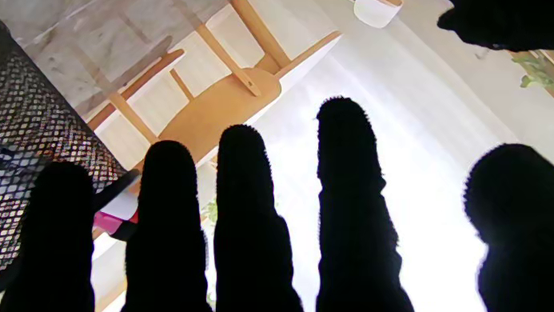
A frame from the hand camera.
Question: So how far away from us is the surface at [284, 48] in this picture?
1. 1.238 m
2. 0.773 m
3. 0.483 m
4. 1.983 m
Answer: 3

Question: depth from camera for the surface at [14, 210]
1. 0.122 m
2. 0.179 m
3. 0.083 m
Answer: 2

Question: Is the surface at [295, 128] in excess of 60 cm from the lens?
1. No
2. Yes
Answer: 1

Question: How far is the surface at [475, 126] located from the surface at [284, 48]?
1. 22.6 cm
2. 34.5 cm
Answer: 1

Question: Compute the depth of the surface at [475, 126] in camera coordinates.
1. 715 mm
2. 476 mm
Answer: 2

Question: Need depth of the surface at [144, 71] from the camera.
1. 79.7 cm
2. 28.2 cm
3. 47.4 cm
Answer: 3

